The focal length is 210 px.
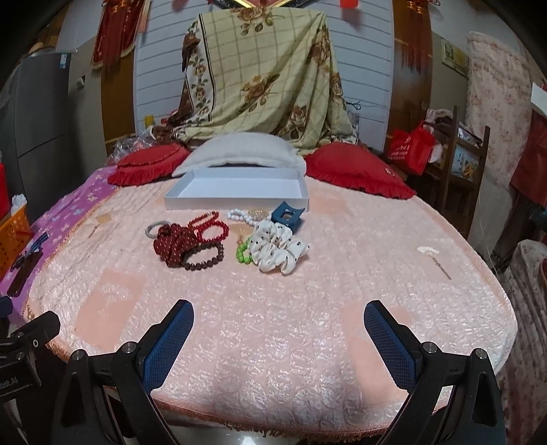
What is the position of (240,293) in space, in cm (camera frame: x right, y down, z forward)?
(-4.7, 6.7, 27.1)

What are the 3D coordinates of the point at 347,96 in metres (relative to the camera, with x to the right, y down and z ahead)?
(0.462, -0.939, 1.059)

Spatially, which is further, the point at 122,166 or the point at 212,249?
the point at 122,166

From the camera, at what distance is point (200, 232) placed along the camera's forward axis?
376 mm

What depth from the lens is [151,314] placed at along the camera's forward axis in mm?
229

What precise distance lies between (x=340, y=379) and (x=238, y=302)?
0.155 m

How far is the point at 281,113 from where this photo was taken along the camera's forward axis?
974 mm

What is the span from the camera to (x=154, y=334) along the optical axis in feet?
0.234

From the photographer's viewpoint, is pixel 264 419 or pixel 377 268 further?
pixel 377 268

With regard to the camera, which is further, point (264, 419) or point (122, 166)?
point (122, 166)

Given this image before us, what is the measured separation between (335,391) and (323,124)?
3.993 ft

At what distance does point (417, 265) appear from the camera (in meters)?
0.326

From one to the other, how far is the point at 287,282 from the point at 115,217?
453 mm

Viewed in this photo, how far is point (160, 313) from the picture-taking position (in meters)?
0.233

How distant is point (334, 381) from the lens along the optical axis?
17.8cm

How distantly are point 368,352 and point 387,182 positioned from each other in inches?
21.51

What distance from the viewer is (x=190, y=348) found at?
7.89 inches

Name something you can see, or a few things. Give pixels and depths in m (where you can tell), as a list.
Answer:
- white hairpin (432,257): 0.346 m
- red dotted scrunchie (172,244): 0.300 m
- silver bangle (153,229)
- empty white box (235,190): 0.539 m
- green bead bracelet (241,255)
- white dotted scrunchie (278,251): 0.299 m
